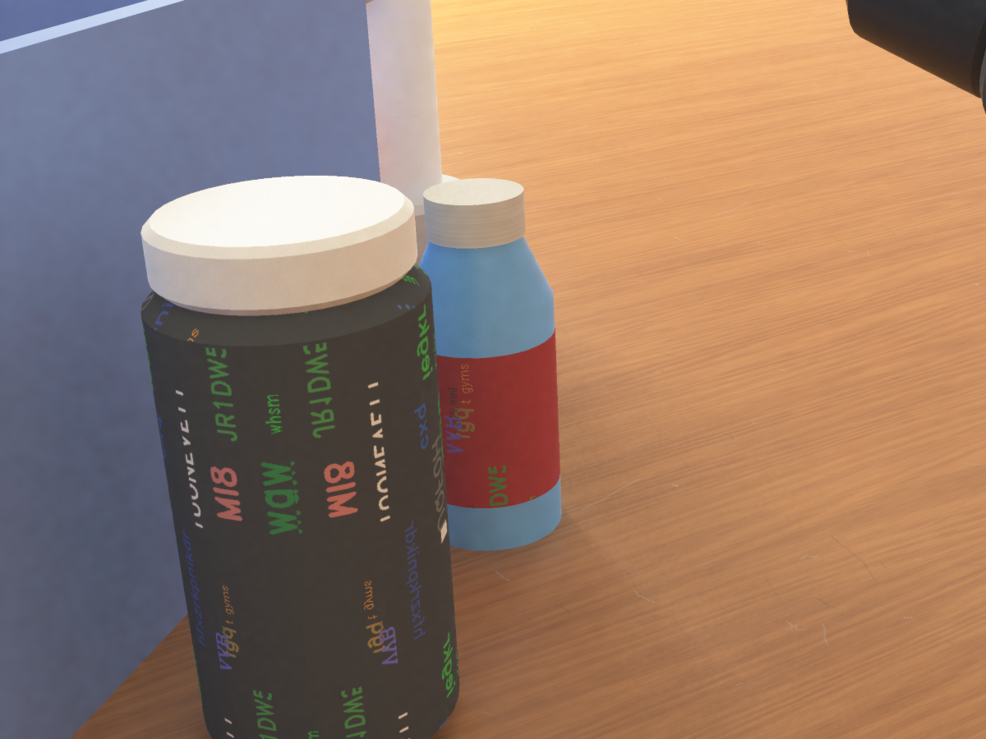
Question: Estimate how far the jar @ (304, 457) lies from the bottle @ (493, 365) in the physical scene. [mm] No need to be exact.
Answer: approx. 122 mm

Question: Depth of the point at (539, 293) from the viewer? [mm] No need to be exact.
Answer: approx. 416 mm

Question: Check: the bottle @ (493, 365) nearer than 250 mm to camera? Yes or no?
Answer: no

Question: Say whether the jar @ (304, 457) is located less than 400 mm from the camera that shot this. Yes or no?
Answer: yes

